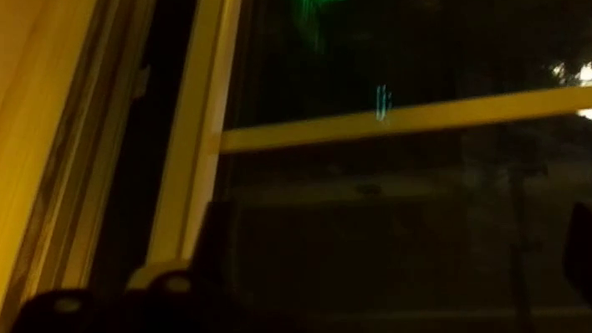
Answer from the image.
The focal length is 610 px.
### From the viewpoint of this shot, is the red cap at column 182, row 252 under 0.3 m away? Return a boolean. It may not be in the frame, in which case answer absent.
absent

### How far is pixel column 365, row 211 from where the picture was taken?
0.373 m

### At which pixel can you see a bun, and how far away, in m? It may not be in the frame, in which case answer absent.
absent

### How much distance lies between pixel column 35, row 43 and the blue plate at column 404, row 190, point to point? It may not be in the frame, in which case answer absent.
absent

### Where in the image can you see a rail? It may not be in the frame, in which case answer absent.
column 214, row 22

